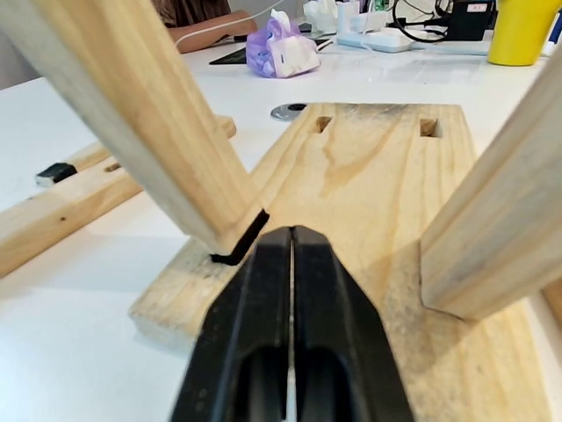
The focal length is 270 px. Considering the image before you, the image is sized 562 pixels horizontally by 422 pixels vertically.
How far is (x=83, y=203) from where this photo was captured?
0.603 feet

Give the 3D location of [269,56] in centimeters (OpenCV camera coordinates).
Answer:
(-2.6, -27.7, 44.3)

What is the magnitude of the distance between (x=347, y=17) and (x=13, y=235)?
72.7cm

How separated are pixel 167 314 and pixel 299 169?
4.36 inches

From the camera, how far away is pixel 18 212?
0.173m

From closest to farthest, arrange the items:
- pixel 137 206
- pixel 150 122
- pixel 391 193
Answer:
pixel 150 122 → pixel 391 193 → pixel 137 206

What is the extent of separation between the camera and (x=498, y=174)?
0.226 feet

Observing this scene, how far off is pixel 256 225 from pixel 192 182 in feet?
0.135

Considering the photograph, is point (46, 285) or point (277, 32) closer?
point (46, 285)

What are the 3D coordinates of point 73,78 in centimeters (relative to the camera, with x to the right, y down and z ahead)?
(-5.3, -3.6, 6.6)

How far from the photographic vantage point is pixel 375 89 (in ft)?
1.171

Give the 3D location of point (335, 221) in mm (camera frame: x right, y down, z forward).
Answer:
(25, -1, 129)

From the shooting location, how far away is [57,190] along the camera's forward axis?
0.192 metres

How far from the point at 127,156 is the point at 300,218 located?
0.256 feet

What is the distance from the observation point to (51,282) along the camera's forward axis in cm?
15.2

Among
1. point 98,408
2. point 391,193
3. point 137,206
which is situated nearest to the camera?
point 98,408

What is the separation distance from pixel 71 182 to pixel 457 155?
0.880ft

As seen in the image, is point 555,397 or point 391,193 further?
point 391,193

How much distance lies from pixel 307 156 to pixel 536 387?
0.495ft

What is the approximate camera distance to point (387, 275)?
0.103 metres

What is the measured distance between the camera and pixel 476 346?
3.23 inches

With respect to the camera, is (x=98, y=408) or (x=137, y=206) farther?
(x=137, y=206)

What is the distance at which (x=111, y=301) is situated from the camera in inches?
5.41
